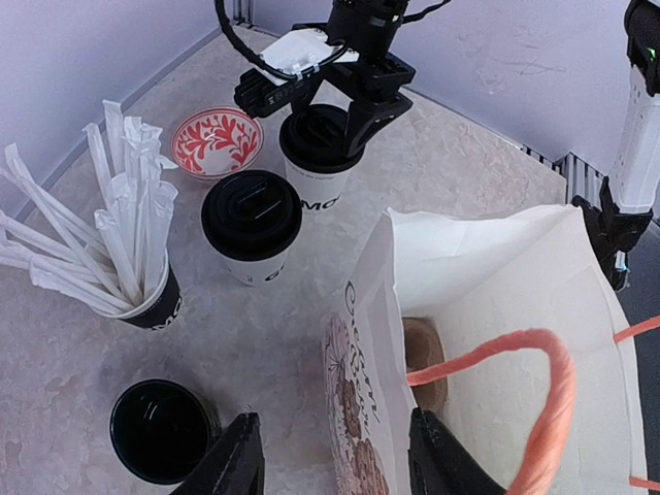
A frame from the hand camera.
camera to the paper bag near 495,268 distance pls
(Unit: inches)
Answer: 8.8 inches from the camera.
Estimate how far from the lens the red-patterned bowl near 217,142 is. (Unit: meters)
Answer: Approximately 0.455 meters.
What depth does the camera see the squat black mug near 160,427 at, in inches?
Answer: The camera is 12.0 inches from the squat black mug near 160,427.
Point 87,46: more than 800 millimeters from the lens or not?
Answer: no
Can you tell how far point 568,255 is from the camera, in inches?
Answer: I'd say 6.4 inches.
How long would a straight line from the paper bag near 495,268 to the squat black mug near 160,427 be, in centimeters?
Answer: Best guess: 33.2 centimeters.
